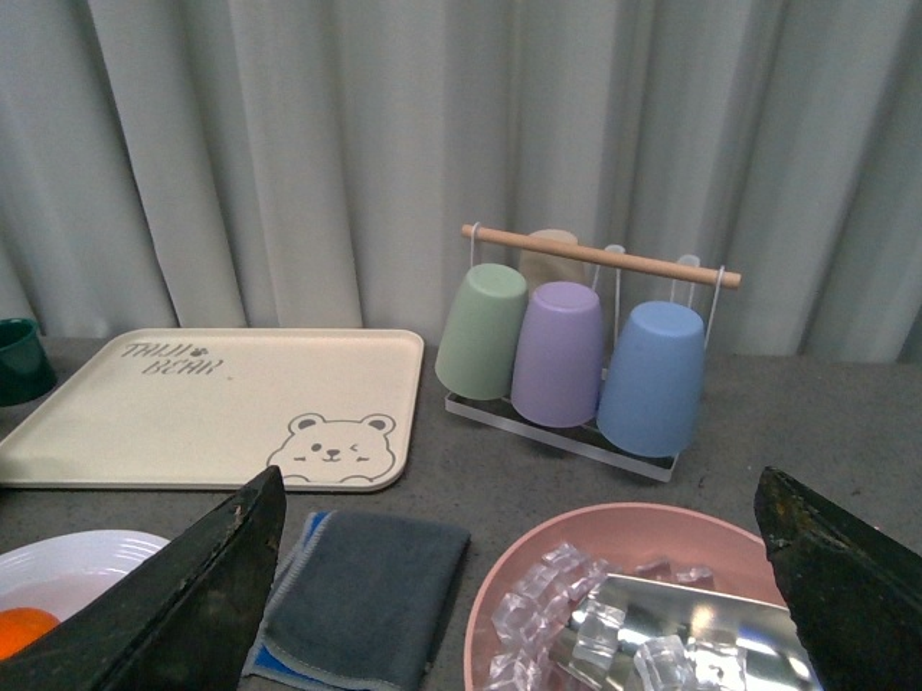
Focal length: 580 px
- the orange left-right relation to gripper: left
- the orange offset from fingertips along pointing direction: 14.0cm
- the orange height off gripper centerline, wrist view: 24.8cm down
